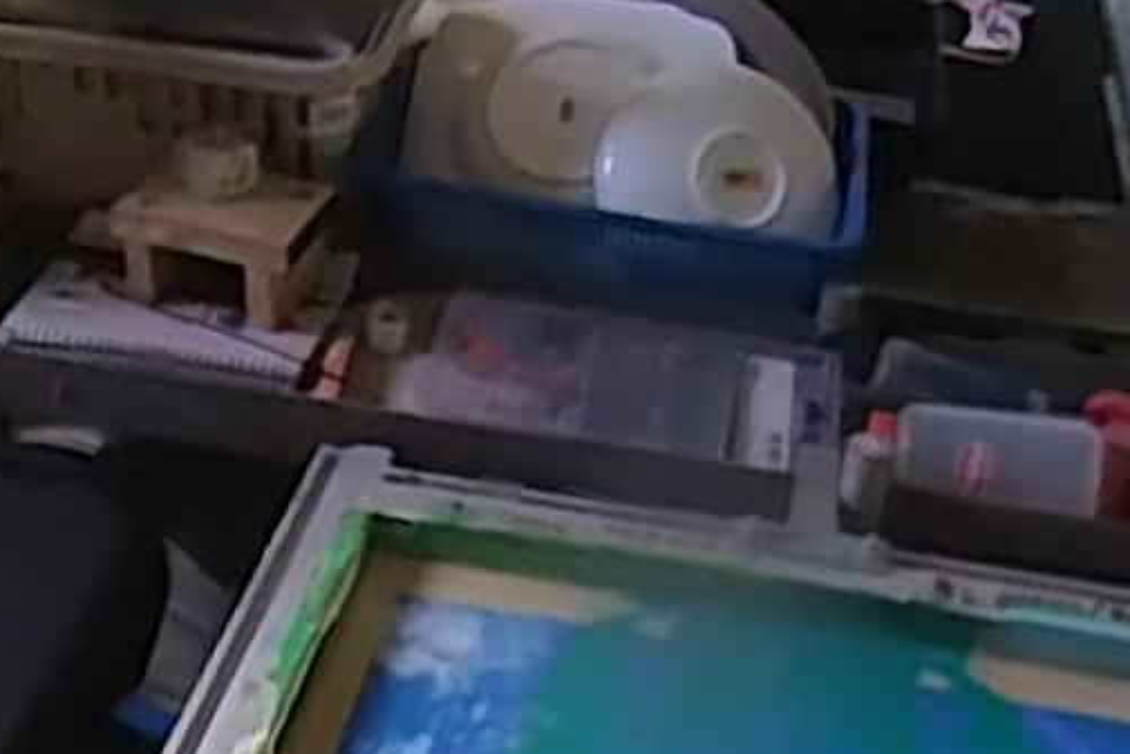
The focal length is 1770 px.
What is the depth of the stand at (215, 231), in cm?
106.3
